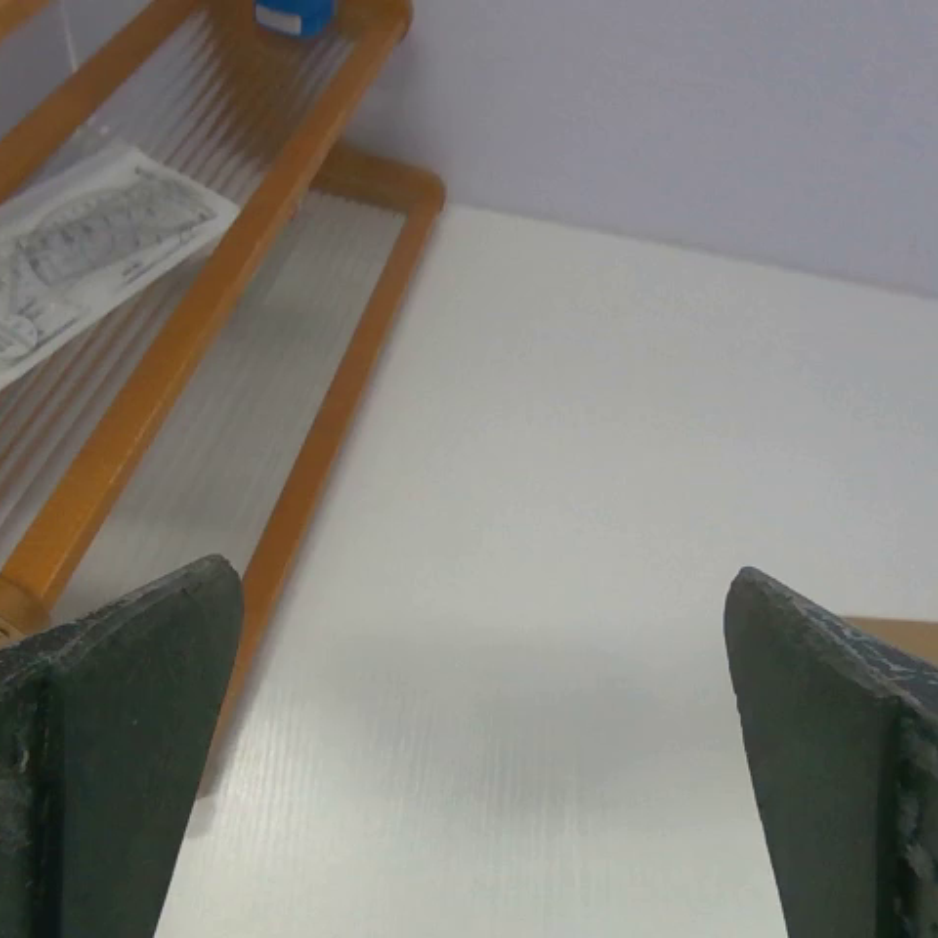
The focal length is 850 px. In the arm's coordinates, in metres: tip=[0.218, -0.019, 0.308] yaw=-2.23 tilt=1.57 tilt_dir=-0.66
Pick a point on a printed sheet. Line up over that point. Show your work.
Printed sheet: pixel (12, 274)
Where the gripper would land: (366, 922)
Offset right in the picture ~ -0.188 m
Offset up in the picture ~ 0.212 m
Picture right, in the arm's axes = (cos(yaw), sin(yaw)) = (cos(-2.23), sin(-2.23)) = (-0.612, -0.790)
Picture up, in the arm's axes = (-sin(yaw), cos(yaw)) = (0.790, -0.612)
Move = offset right * picture right + offset up * picture up = -0.188 * (-0.612, -0.790) + 0.212 * (0.790, -0.612) = (0.283, 0.019) m
Goal = tip + move = (0.218, -0.019) + (0.283, 0.019) = (0.501, 0.000) m
Length of the move = sqrt(0.283**2 + 0.019**2) = 0.284 m
Already lined up (within 0.02 m)? 0.284 >= 0.02, so no
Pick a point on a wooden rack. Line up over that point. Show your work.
Wooden rack: pixel (153, 393)
Where the gripper would land: (366, 922)
Offset right in the picture ~ -0.114 m
Offset up in the picture ~ 0.155 m
Picture right, in the arm's axes = (cos(yaw), sin(yaw)) = (cos(-2.23), sin(-2.23)) = (-0.612, -0.790)
Picture up, in the arm's axes = (-sin(yaw), cos(yaw)) = (0.790, -0.612)
Move = offset right * picture right + offset up * picture up = -0.114 * (-0.612, -0.790) + 0.155 * (0.790, -0.612) = (0.192, -0.005) m
Goal = tip + move = (0.218, -0.019) + (0.192, -0.005) = (0.410, -0.024) m
Length of the move = sqrt(0.192**2 + (-0.005)**2) = 0.192 m
Already lined up (within 0.02 m)? 0.192 >= 0.02, so no
